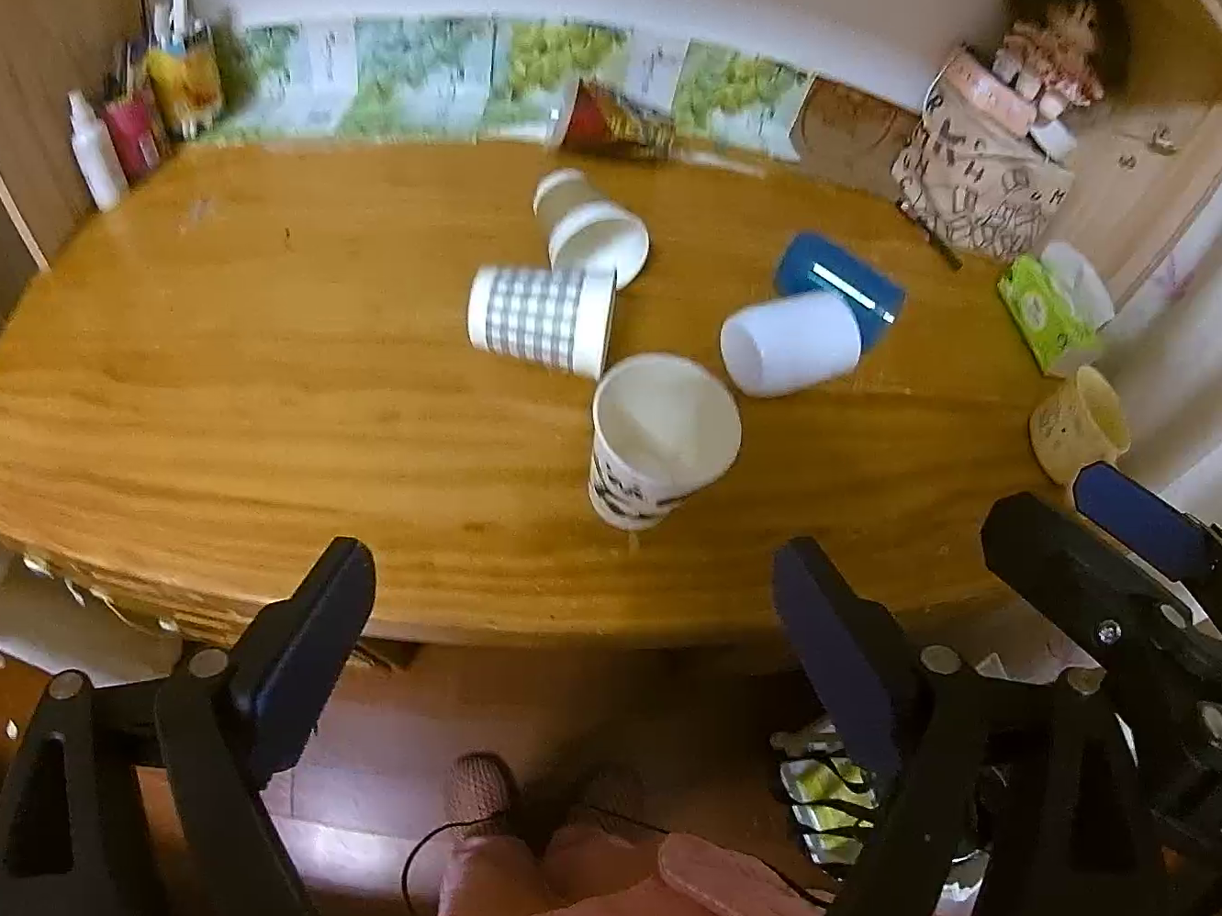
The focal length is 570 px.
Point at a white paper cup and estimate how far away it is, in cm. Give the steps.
Pixel: (554, 318)
Edges: (468, 306), (609, 326)
Size in the image = sqrt((609 - 468)^2 + (326 - 306)^2) = 142 px
Physical size ≈ 8.6 cm
Depth = focal length * physical size / size in the image = 570 * 8.6 / 142 = 34.5 cm
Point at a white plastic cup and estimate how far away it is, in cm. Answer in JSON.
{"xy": [778, 347], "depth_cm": 34.8}
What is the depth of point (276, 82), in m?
0.53
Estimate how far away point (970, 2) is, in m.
0.41
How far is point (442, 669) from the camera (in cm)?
89.5
